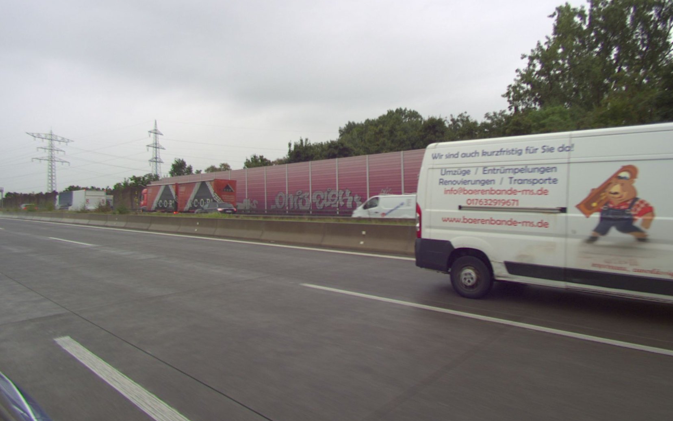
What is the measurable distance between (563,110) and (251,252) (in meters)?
30.3

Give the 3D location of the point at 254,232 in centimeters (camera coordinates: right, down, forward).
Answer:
(-344, 88, 1703)

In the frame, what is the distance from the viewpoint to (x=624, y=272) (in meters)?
4.89

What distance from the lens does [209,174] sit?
6680 cm

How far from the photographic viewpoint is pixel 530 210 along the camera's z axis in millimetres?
5680

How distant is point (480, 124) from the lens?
35286 millimetres

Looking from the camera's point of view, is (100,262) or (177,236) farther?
(177,236)

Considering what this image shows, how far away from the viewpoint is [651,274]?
187 inches

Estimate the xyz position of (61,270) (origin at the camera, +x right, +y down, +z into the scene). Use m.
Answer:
(-6.42, 1.36, 9.67)

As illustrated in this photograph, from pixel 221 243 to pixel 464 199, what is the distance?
1198 centimetres

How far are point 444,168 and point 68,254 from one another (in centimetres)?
1245

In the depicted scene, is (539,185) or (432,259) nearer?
(539,185)

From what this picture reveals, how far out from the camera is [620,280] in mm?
4920

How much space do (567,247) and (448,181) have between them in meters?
1.96

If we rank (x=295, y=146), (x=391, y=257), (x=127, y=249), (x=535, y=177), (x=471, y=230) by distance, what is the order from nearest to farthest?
(x=535, y=177), (x=471, y=230), (x=391, y=257), (x=127, y=249), (x=295, y=146)

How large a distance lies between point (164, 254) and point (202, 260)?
252cm

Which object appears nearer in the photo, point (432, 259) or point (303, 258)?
point (432, 259)

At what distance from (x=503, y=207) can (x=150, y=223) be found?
72.8ft

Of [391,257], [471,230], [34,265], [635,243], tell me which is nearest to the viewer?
[635,243]

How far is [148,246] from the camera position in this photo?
1546 cm

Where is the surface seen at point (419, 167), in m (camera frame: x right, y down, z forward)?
(1.42, -0.71, 6.87)

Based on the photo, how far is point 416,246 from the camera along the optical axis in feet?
22.5

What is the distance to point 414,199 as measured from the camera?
22.7ft
